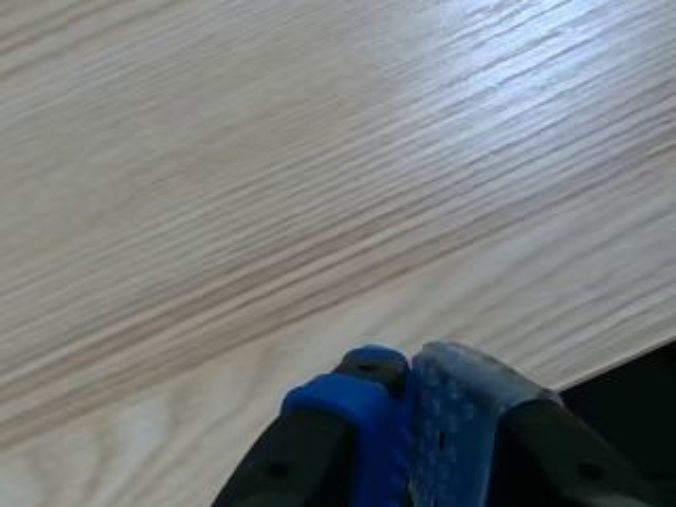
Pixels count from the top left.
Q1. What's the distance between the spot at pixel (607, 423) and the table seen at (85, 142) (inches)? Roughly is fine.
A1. ~11 in

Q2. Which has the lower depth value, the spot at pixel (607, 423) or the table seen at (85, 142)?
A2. the table seen at (85, 142)

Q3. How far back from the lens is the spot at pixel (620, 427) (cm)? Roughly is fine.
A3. ~39 cm

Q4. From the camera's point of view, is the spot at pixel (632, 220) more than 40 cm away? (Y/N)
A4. N

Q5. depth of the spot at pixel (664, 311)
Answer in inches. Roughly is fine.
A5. ~7 in

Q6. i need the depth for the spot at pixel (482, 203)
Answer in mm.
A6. ~188 mm

